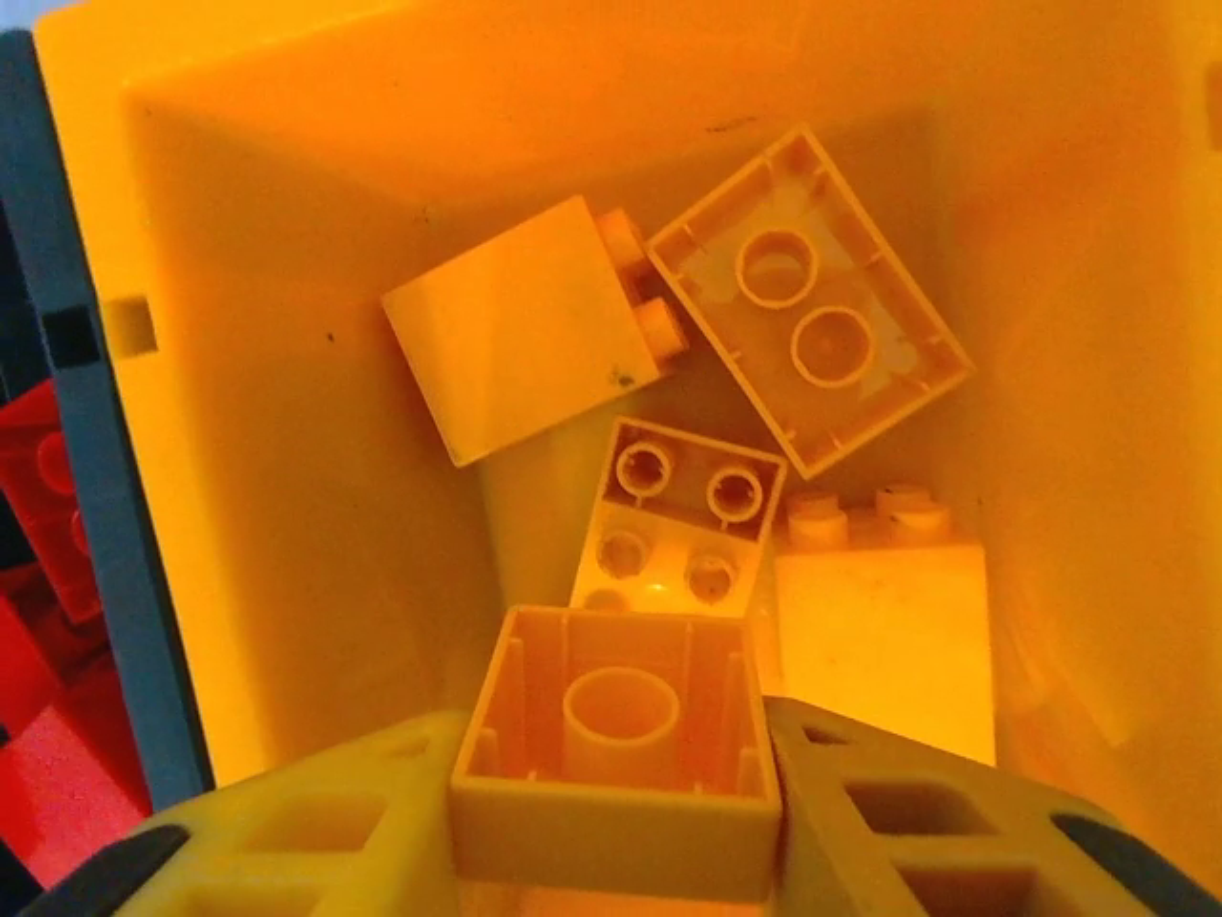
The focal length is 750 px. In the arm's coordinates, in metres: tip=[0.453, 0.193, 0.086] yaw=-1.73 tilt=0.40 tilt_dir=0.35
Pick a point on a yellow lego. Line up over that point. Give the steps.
Yellow lego: at (621, 755)
Going straight down, the gripper lands at: (614, 744)
Error right in the picture ~ 0.003 m
Error up in the picture ~ 0.005 m
Picture right, in the arm's axes = (cos(yaw), sin(yaw)) = (cos(-1.73), sin(-1.73)) = (-0.159, -0.987)
Picture up, in the arm's axes = (-sin(yaw), cos(yaw)) = (0.987, -0.159)
Move = error right * picture right + error up * picture up = 0.003 * (-0.159, -0.987) + 0.005 * (0.987, -0.159) = (0.004, -0.004) m
Target = tip + move = (0.453, 0.193) + (0.004, -0.004) = (0.457, 0.189) m
Distance to move = sqrt(0.004**2 + (-0.004)**2) = 0.006 m
Lined up to begin with (within 0.02 m)? 0.006 < 0.02, so yes
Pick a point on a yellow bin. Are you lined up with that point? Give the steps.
Yellow bin: at (289, 383)
Going straight down, the gripper lands at: (614, 744)
Error right in the picture ~ -0.047 m
Error up in the picture ~ 0.045 m
Picture right, in the arm's axes = (cos(yaw), sin(yaw)) = (cos(-1.73), sin(-1.73)) = (-0.159, -0.987)
Picture up, in the arm's axes = (-sin(yaw), cos(yaw)) = (0.987, -0.159)
Move = error right * picture right + error up * picture up = -0.047 * (-0.159, -0.987) + 0.045 * (0.987, -0.159) = (0.052, 0.039) m
Target = tip + move = (0.453, 0.193) + (0.052, 0.039) = (0.505, 0.232) m
Distance to move = sqrt(0.052**2 + 0.039**2) = 0.065 m
Lined up (within 0.02 m)? 0.065 >= 0.02, so no
